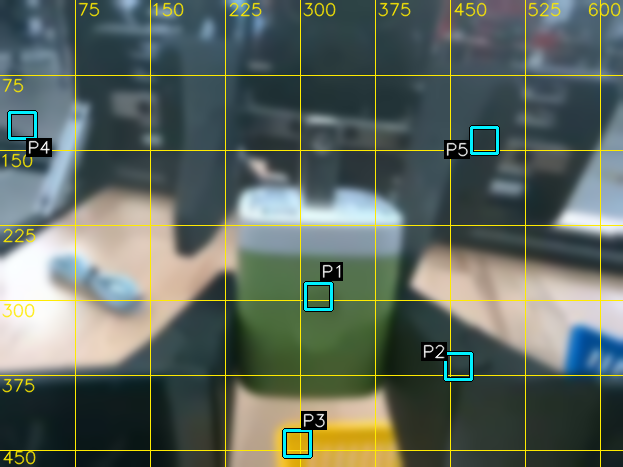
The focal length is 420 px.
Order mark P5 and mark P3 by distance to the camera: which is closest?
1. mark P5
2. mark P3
1
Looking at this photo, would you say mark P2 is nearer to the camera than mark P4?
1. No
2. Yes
2
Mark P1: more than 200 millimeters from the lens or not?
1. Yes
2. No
2
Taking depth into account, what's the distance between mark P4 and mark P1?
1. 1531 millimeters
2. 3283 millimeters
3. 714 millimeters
2
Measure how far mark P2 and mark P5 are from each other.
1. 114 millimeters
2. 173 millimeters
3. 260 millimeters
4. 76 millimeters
4
